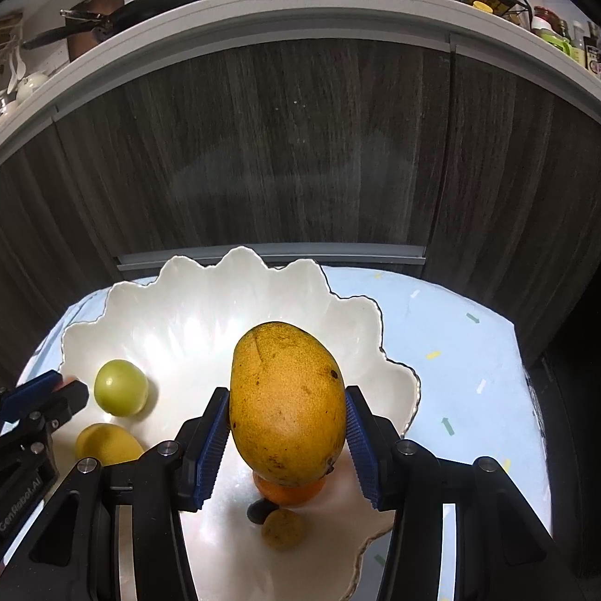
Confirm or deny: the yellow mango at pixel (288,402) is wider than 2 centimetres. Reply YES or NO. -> YES
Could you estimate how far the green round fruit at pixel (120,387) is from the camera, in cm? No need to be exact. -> 19 centimetres
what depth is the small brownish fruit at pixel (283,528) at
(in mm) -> 130 millimetres
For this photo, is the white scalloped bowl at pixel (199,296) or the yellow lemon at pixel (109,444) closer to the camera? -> the yellow lemon
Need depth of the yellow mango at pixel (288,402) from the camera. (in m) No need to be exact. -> 0.10 metres
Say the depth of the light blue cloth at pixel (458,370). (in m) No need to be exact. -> 0.21 metres
